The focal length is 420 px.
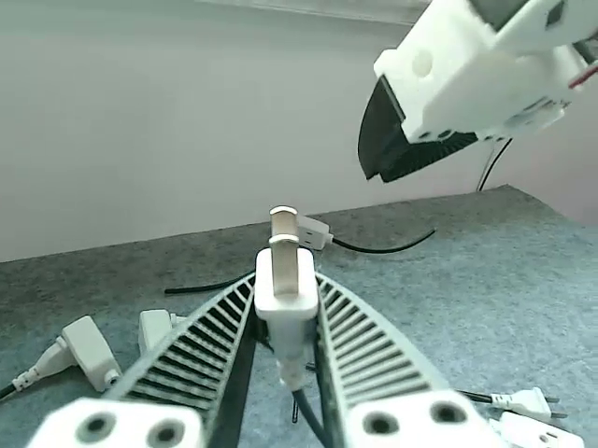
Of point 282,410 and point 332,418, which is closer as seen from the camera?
point 332,418

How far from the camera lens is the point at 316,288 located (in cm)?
11.7

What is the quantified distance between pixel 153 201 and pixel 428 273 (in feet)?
0.983

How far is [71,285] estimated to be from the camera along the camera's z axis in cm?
37.3

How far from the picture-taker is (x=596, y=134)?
77.1 cm

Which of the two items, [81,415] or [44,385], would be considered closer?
[81,415]

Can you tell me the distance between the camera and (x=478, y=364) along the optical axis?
349 mm

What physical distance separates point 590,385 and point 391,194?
0.327 metres

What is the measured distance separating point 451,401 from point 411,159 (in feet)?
0.468

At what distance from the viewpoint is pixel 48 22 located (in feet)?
1.054

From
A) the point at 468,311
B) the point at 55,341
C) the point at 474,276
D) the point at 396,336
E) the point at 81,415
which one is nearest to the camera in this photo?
the point at 81,415

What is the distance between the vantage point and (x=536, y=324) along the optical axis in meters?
0.402

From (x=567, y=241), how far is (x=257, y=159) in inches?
16.80

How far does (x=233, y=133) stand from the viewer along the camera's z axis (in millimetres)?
439

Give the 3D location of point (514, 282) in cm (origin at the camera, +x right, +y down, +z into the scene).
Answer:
(23.5, 6.4, 46.3)

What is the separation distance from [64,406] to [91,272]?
5.66 inches

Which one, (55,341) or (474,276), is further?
(474,276)

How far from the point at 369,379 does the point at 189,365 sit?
38 millimetres

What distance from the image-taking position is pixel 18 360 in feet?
0.981

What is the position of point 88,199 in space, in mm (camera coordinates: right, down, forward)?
(-199, -23, 401)

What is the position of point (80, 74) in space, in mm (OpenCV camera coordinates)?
(-180, -123, 349)

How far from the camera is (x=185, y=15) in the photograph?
14.31 inches

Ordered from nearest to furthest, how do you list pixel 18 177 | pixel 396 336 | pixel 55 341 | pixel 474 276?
pixel 396 336 < pixel 55 341 < pixel 18 177 < pixel 474 276
